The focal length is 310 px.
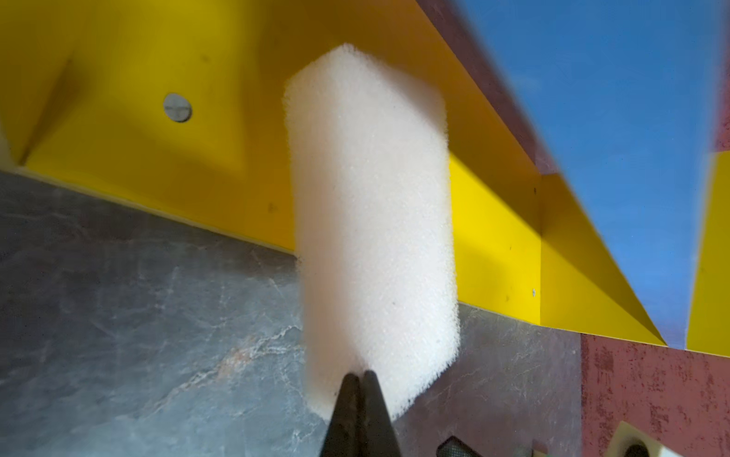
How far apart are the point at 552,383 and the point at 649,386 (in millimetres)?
281

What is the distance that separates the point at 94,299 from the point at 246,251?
5.5 centimetres

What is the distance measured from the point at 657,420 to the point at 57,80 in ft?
2.897

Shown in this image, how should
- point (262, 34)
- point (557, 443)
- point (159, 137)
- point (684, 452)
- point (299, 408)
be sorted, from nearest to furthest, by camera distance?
1. point (159, 137)
2. point (262, 34)
3. point (299, 408)
4. point (557, 443)
5. point (684, 452)

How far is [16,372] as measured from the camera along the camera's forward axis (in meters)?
0.094

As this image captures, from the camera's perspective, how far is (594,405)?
66.1 cm

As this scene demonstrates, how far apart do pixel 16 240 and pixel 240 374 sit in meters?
0.091

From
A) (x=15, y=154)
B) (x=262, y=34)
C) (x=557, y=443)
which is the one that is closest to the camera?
(x=15, y=154)

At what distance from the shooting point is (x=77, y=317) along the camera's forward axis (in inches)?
4.09

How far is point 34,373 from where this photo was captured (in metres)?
0.097

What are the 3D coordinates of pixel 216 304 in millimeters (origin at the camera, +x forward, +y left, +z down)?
(136, 64, 30)

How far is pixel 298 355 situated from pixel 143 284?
0.080 m

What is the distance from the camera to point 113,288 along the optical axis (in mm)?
111

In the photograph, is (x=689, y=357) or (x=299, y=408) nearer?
(x=299, y=408)

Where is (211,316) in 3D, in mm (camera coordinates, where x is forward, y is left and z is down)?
(135, 66, 35)

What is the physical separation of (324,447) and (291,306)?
9.8 centimetres

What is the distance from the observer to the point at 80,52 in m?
0.095

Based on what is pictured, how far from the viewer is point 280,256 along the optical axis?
0.159 metres

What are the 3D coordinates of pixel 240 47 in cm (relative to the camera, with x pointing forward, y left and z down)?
(13.1, 5.4, -7.3)

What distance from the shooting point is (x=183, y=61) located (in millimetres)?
115

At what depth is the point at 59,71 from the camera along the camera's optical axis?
91 millimetres

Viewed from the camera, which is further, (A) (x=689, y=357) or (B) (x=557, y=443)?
(A) (x=689, y=357)
